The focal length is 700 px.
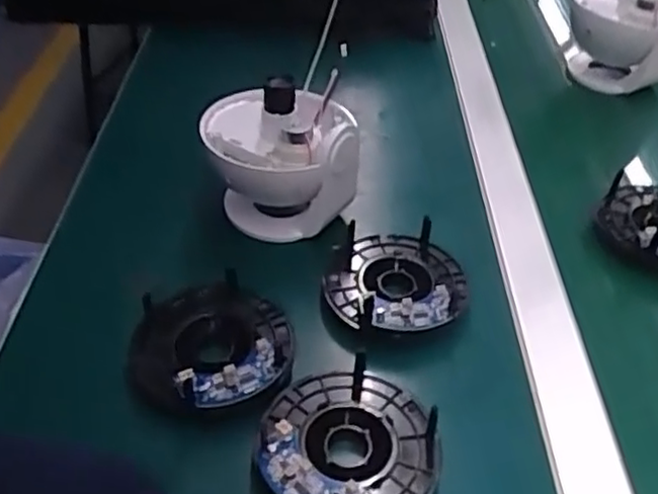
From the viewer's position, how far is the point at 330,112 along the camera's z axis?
57.3 cm

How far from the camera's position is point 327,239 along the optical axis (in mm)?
548

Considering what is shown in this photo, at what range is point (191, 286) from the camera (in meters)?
0.495

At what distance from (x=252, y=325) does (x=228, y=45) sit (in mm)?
391

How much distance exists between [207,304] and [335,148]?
143 mm

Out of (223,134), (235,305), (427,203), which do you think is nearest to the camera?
(235,305)

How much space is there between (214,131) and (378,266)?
0.163 m

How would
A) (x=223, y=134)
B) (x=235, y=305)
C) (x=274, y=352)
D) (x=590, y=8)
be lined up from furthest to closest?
(x=590, y=8)
(x=223, y=134)
(x=235, y=305)
(x=274, y=352)

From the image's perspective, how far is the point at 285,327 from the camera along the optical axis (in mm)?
465

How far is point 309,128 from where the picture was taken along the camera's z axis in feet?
1.581

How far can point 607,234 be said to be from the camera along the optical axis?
56.2 centimetres

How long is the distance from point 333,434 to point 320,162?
7.68 inches

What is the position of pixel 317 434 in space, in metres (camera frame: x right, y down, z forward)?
(-0.007, 0.109, 0.405)

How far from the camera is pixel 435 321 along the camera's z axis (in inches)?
18.21

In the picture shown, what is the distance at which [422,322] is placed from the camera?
460 millimetres

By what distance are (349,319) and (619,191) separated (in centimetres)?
27.2

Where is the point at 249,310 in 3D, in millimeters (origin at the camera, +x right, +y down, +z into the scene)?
(-54, 43, 475)

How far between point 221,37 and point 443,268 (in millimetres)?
398

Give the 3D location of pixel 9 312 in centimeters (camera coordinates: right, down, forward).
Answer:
(-31.2, 6.4, 68.1)

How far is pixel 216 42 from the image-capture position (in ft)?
2.423

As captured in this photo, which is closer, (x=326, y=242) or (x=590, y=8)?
(x=326, y=242)

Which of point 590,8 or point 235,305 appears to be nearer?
point 235,305
